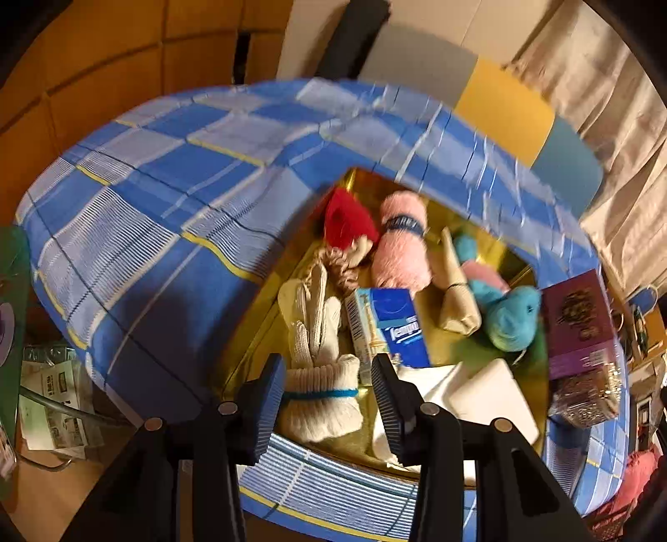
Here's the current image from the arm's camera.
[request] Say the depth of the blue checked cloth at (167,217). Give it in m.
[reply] 0.23
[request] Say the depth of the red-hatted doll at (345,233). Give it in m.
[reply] 0.23
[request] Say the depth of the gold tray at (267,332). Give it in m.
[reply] 0.20
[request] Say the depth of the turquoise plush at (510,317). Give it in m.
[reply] 0.20
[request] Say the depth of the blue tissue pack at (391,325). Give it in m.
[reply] 0.19
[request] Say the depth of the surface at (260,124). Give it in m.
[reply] 0.38
